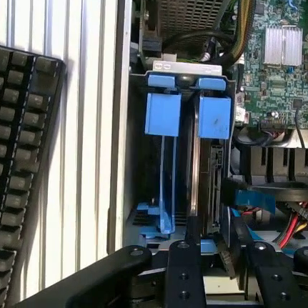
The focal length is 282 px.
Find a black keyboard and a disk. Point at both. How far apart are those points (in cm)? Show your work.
Black keyboard: pixel (2, 180), depth ≈ 29.3 cm
Disk: pixel (206, 172), depth ≈ 19.1 cm
Offset in the image plane ≈ 21.1 cm
Depth offset = 29.3 - 19.1 = 10.2 cm
Total distance = √(offset in the image plane² + depth offset²) = √(21.1² + 10.2²) = 23.4 cm
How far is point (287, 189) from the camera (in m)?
0.209
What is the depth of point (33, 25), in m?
0.322
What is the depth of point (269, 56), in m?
0.317
